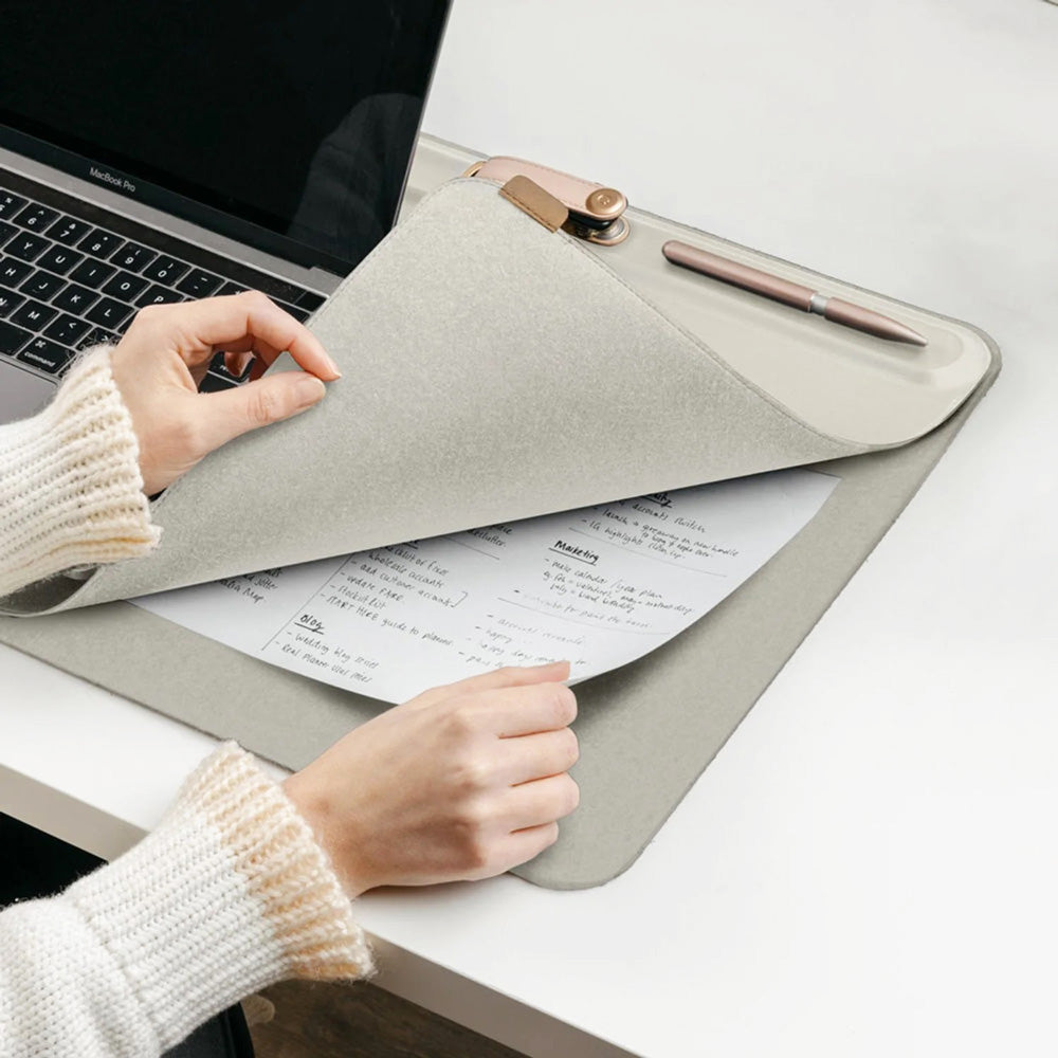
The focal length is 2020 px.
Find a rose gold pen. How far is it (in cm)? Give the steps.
Location: (788, 292)
Edges: (661, 248), (928, 343)
Size in pixels = √((928 − 661)² + (343 − 248)²) = 283 px
Actual size ≈ 12.3 cm
Distance = focal length × actual size / size in pixels = 2020 × 12.3 / 283 = 87.8 cm
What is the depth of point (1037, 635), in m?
0.787
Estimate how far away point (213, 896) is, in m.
0.706
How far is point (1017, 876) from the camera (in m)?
0.713
